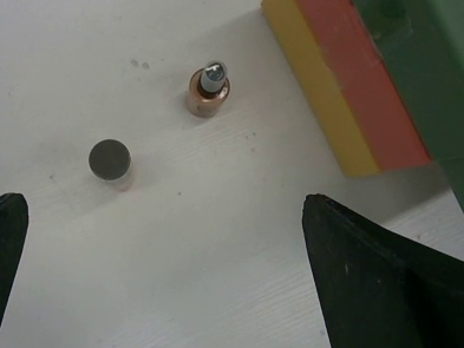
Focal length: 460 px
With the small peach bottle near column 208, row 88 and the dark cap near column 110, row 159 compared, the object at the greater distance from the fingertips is the small peach bottle.
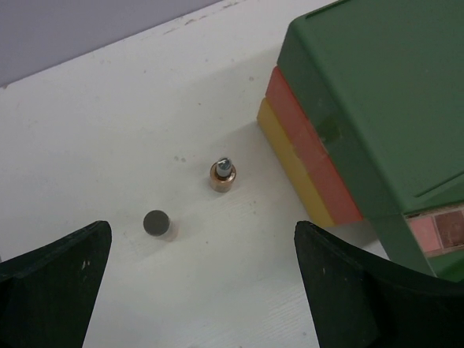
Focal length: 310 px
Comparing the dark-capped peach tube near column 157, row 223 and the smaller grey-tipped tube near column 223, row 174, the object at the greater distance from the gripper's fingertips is the smaller grey-tipped tube.
